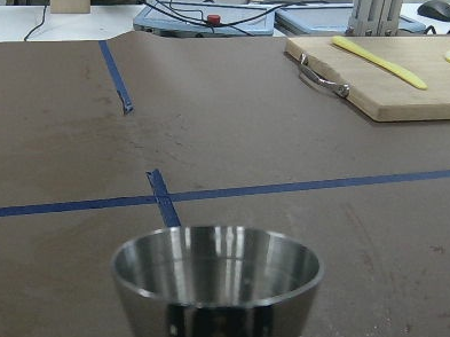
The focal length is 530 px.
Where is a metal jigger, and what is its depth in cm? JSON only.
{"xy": [213, 322], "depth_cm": 16.9}
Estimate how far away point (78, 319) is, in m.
0.273
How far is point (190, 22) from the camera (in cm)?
109.8
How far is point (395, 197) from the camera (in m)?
0.393
